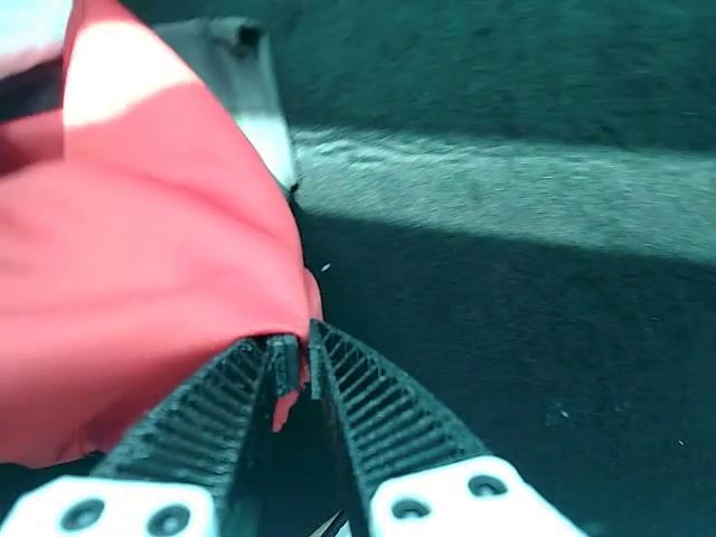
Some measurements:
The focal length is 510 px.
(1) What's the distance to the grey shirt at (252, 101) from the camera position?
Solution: 26.9 cm, roughly.
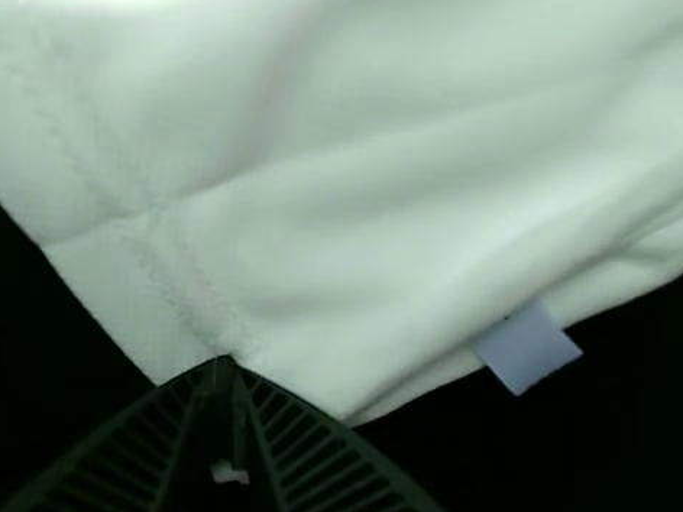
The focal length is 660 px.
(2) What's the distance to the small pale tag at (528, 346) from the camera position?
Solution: 15.5 cm, roughly.
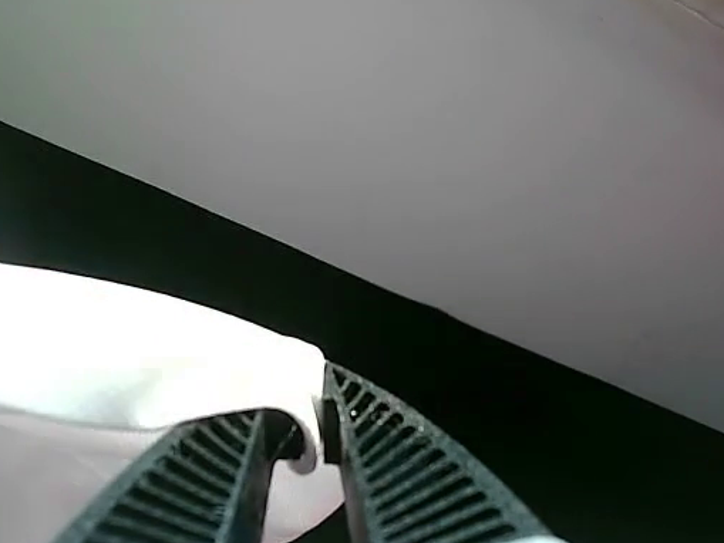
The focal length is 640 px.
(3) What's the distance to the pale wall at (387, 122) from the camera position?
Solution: 35.9 cm, roughly.
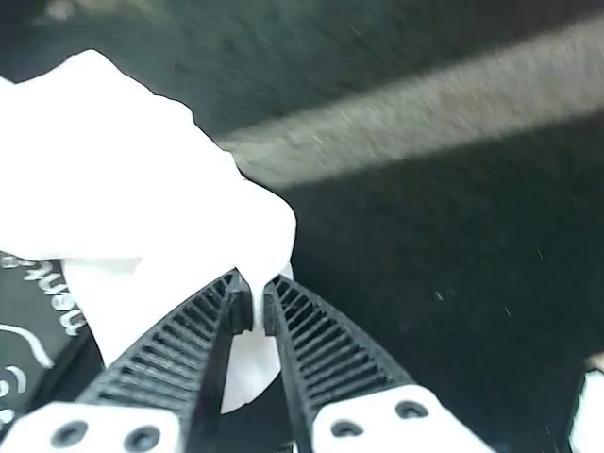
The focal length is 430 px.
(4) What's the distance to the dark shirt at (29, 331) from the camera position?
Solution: 28.4 cm, roughly.
